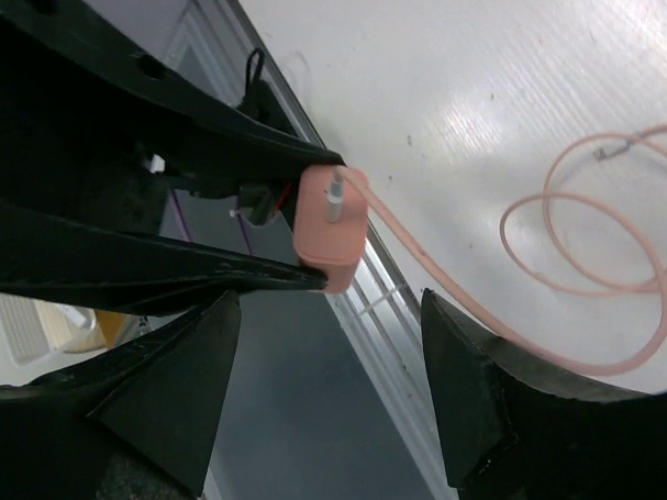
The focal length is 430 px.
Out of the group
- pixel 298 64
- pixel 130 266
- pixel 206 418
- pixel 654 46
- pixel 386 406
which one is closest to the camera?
pixel 206 418

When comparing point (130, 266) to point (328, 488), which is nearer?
point (130, 266)

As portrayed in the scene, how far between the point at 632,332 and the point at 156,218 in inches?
12.56

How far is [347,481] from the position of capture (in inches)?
20.04

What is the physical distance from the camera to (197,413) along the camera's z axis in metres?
0.10

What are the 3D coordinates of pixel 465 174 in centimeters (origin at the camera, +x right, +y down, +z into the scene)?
(11.4, -6.6, 37.0)

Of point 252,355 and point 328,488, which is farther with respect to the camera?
point 252,355

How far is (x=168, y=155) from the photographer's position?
0.575 ft

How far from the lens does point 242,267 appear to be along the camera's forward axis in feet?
0.49

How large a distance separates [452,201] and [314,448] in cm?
35.5

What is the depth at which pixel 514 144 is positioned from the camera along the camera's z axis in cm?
34.0

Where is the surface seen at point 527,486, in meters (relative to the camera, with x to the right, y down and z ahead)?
(0.028, 0.035, 0.062)

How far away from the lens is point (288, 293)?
21.29 inches

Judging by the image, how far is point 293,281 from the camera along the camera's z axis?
0.16 metres

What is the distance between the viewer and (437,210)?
1.285ft

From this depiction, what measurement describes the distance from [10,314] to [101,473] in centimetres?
143.7

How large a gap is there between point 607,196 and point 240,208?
16.31 inches

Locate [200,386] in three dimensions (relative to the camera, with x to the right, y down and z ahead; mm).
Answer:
(-33, 33, 107)

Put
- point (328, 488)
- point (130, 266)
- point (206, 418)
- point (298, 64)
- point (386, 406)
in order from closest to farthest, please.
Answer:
point (206, 418), point (130, 266), point (386, 406), point (298, 64), point (328, 488)

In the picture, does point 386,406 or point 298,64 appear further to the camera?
point 298,64

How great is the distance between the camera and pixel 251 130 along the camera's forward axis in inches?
6.22

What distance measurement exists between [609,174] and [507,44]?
0.13 meters

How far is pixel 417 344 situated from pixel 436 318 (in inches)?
12.62
